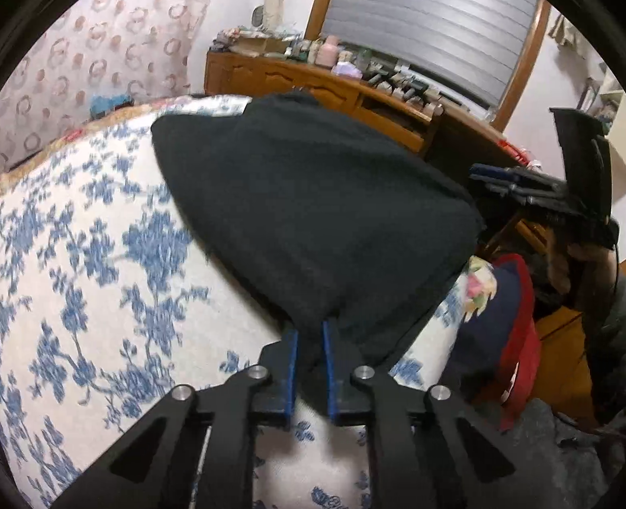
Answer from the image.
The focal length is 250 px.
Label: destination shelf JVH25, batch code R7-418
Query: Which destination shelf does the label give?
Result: The label gives destination shelf JVH25.
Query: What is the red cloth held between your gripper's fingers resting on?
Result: The cloth between your fingers is black, not red, and it rests on a surface covered in blue and white floral fabric.
Query: In terms of distance from the camera, does the surface at (279, 449) exceed the black garment @ (314, 202)?
Result: No.
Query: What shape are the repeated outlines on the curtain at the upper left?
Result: Many of the outlines on the curtain are ring-shaped.
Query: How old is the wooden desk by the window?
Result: Can't tell from the photo.
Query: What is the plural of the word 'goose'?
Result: Geese
